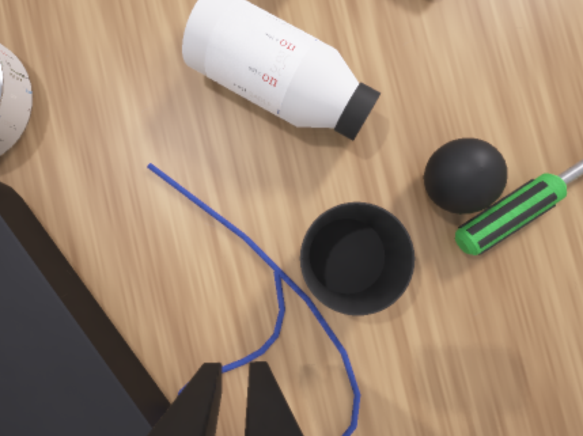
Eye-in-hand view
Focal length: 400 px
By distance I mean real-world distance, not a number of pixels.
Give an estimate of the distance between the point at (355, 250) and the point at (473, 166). 81 mm
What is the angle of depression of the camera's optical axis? 86 deg
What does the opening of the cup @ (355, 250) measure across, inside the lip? 56 mm
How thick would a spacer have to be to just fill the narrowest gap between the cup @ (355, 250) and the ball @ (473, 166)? 29 mm
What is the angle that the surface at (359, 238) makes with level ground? 0 deg
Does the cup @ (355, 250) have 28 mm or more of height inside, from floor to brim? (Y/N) Y
